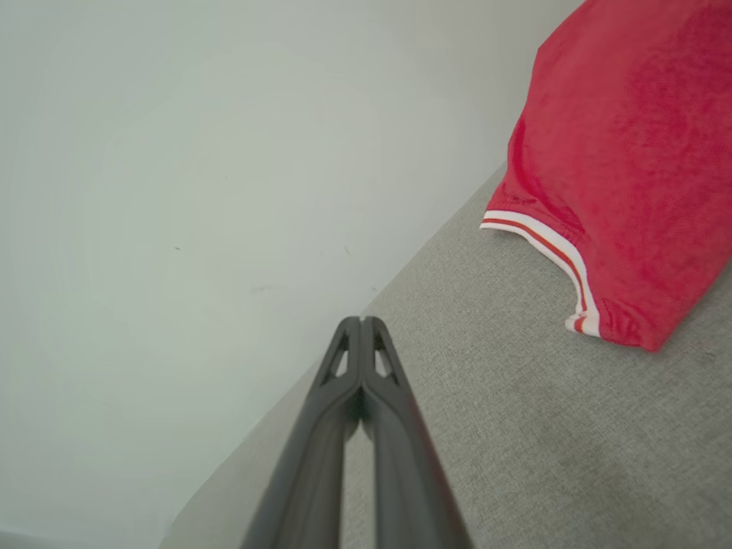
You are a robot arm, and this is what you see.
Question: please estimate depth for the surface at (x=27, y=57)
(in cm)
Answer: 56.8 cm

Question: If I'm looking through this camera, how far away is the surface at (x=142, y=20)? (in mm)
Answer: 564 mm

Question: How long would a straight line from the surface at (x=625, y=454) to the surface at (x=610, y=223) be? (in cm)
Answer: 10.5 cm

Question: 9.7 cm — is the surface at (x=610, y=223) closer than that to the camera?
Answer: no

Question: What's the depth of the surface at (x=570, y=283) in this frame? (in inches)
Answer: 8.6 in

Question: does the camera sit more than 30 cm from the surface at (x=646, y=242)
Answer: no

